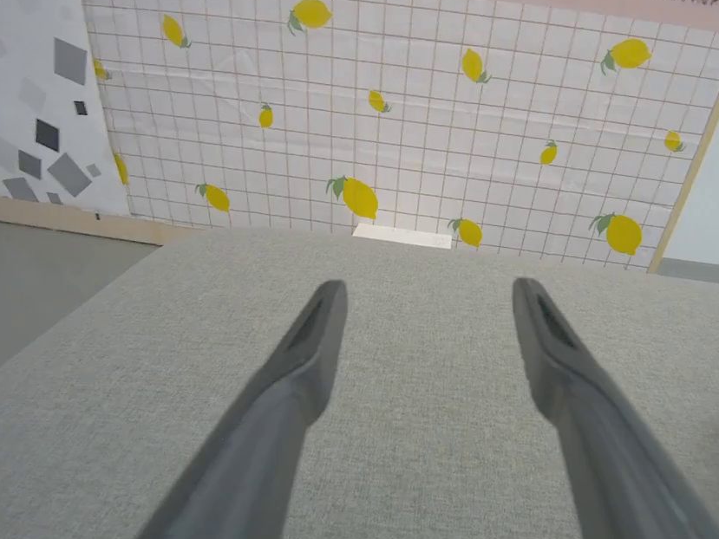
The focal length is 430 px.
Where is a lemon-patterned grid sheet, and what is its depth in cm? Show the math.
Position in the image: (488, 120)
Endpoints: (100, 86), (697, 148)
Size in pixels = √((697 − 100)² + (148 − 86)²) = 600 px
True size ≈ 124.1 cm
Distance from the camera = focal length × true size ÷ size in pixels = 430 × 124.1 ÷ 600 = 88.9 cm
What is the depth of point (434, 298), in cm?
36.2
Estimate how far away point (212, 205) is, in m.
1.01
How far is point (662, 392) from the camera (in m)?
0.28
